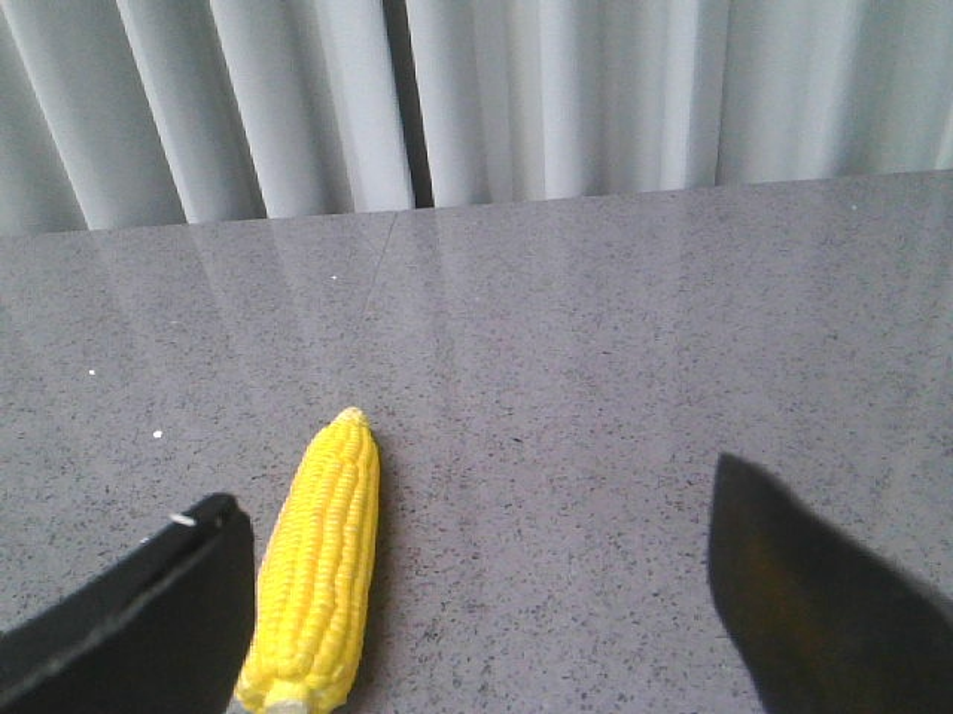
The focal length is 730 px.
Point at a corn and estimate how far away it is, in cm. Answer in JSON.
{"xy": [303, 658], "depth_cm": 28.0}
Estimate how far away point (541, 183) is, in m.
0.750
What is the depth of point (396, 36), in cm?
67.8
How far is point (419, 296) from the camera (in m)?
0.597
